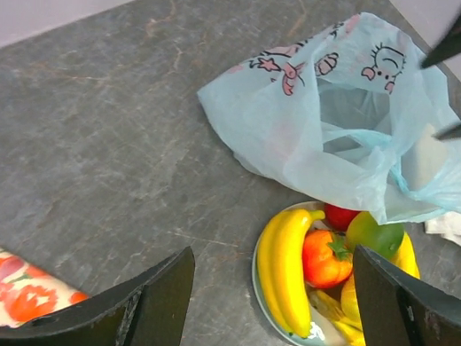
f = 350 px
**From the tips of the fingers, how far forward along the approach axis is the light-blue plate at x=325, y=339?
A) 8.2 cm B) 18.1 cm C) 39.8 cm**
A)

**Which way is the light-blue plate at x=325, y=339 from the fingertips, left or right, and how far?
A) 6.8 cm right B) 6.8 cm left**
A)

